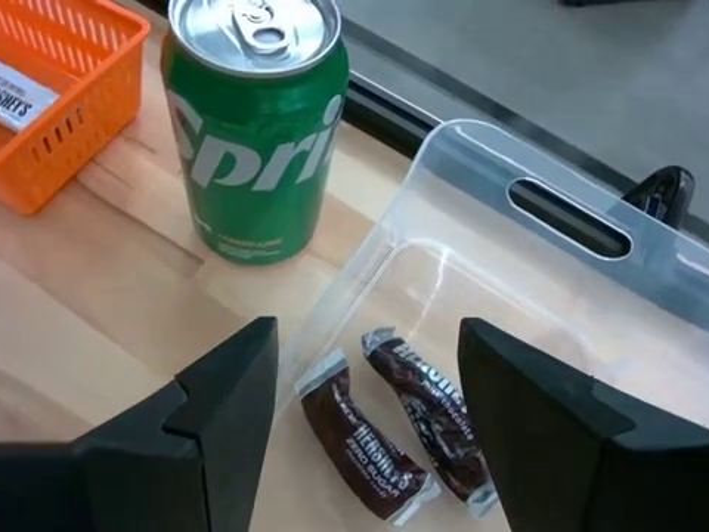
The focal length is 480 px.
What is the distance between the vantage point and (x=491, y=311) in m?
0.256

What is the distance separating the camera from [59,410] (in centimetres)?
19.9

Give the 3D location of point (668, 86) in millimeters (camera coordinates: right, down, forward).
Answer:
(1105, -633, 1725)

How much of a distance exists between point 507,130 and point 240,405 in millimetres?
1581

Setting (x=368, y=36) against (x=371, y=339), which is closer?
(x=371, y=339)

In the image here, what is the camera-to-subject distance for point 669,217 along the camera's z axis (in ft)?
0.841

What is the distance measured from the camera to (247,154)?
0.533 ft

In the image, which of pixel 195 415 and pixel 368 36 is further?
pixel 368 36

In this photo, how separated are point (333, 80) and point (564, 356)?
0.599 feet

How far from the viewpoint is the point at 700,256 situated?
0.209 metres

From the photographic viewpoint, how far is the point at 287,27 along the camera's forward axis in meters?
0.150

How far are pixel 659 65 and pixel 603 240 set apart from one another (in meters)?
1.940

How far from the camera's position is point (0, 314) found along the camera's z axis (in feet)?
0.698

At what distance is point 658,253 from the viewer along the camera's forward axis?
0.725ft

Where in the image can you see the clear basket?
(573, 281)

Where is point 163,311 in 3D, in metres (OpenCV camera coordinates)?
(-0.091, 0.021, 0.226)

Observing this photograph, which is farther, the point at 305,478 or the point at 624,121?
the point at 624,121

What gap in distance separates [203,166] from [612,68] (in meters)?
1.946
